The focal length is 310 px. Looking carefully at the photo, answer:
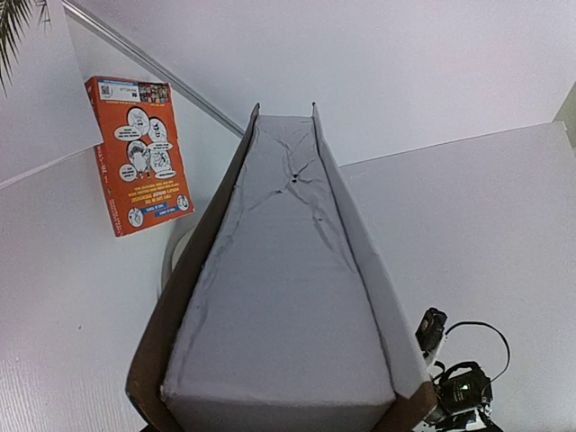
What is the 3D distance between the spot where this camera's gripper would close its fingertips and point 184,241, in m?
0.364

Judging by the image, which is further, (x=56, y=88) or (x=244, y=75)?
(x=244, y=75)

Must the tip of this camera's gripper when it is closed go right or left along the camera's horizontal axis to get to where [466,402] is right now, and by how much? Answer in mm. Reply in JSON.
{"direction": "right", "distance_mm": 246}

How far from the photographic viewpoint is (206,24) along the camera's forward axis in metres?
0.406

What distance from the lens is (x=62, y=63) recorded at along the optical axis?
0.238 metres

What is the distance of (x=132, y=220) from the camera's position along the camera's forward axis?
1.078ft

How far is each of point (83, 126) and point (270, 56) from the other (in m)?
0.351

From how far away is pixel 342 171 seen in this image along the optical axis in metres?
1.007

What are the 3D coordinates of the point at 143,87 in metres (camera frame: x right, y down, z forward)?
(-0.188, -0.169, 0.371)

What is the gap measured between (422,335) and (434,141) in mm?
717

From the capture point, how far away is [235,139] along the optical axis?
0.649 m

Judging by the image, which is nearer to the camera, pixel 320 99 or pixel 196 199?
pixel 196 199

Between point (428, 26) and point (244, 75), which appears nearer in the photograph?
point (428, 26)

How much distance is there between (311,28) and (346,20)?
5.8 cm

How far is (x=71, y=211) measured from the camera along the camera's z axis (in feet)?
0.899

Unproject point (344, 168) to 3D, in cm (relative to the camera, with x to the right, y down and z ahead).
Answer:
(21.5, -14.1, 101.0)

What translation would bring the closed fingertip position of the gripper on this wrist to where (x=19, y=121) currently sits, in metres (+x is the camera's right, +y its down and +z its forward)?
(-0.232, -0.131, 0.101)

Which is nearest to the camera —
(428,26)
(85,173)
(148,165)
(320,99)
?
(85,173)

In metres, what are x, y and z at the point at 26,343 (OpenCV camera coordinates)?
(-0.231, 0.121, 0.194)

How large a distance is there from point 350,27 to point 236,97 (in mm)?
272

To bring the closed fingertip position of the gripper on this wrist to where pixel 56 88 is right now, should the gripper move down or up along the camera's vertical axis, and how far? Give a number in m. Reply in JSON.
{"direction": "up", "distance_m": 0.173}

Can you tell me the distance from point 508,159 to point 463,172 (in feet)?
0.564

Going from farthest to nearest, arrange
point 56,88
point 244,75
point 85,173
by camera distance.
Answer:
1. point 244,75
2. point 85,173
3. point 56,88

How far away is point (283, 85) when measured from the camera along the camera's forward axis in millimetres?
580

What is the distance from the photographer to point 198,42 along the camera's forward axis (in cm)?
43.9

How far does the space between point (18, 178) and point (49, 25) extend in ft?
0.551

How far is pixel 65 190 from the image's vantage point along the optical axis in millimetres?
270
